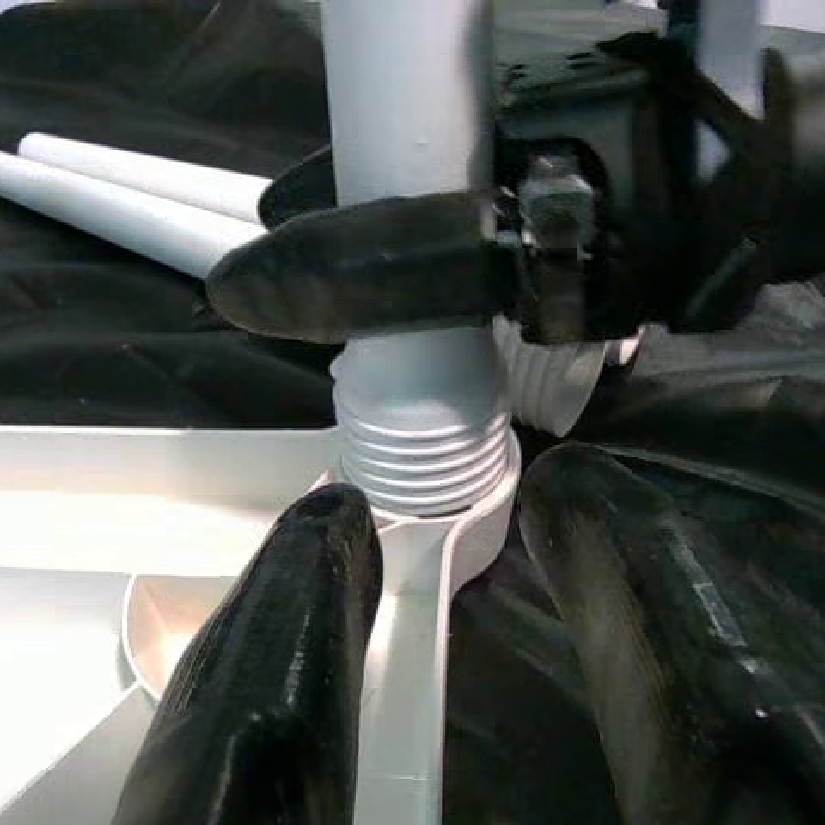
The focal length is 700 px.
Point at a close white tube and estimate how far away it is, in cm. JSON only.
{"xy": [181, 236], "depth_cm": 30.8}
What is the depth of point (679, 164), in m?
0.130
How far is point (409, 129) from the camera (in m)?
0.143
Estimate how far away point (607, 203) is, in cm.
13.2
